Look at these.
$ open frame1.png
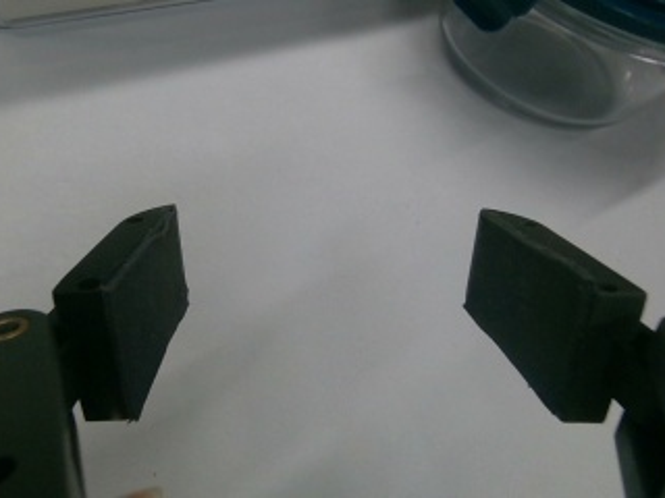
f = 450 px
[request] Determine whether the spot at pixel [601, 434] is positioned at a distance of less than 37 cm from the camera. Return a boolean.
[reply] True
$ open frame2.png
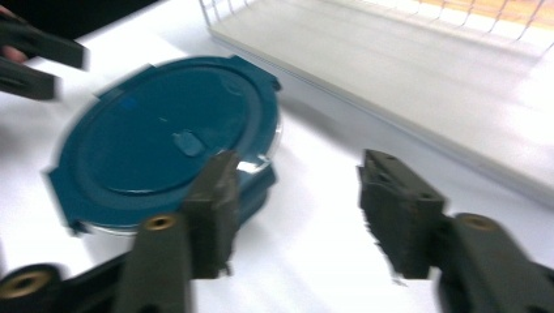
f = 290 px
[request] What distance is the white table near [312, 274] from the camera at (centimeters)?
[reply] 18.2 cm
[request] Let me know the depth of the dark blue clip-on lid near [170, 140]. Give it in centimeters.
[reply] 17.5 cm
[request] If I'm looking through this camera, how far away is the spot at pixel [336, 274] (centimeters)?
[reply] 18.0 cm
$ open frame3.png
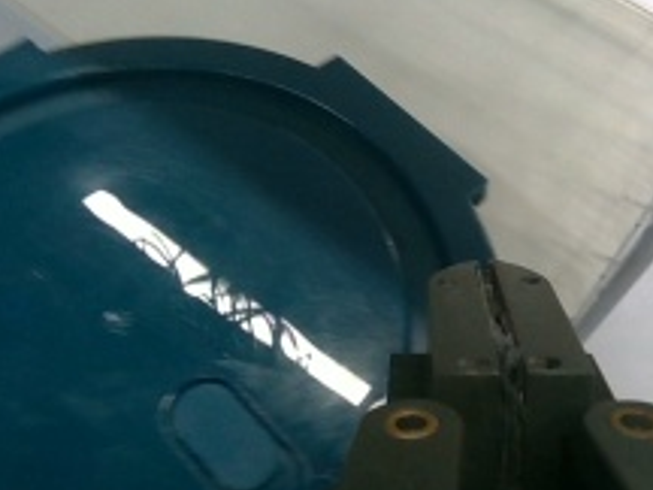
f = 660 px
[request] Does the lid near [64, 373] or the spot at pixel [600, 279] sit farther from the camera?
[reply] The spot at pixel [600, 279]
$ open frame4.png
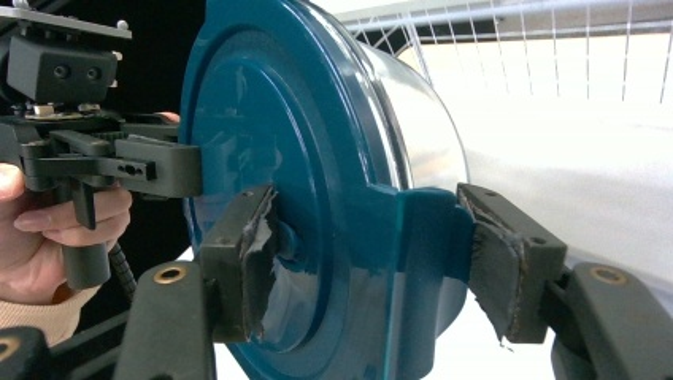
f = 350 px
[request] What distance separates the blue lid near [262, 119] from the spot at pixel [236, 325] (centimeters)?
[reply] 6.2 cm
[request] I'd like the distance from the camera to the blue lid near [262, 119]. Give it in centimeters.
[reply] 10.4 cm
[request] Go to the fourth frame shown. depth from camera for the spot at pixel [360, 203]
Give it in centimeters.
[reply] 7.2 cm
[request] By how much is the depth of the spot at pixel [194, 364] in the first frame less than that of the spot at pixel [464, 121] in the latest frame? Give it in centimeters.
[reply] 25.1 cm
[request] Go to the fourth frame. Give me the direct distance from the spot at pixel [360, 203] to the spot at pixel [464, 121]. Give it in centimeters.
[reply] 35.4 cm
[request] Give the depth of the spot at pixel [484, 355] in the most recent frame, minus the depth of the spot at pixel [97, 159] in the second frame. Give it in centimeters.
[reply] 7.0 cm
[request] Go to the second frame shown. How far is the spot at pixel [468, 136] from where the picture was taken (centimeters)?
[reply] 21.4 cm
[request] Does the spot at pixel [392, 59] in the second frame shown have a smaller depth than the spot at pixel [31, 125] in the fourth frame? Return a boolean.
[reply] False
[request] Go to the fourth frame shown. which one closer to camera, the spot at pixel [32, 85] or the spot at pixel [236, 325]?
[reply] The spot at pixel [236, 325]
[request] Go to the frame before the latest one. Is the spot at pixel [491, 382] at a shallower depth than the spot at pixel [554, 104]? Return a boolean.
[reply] True
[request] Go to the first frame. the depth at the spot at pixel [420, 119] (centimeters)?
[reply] 22.8 cm
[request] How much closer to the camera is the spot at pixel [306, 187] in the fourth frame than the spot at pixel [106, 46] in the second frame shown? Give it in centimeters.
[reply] 31.5 cm
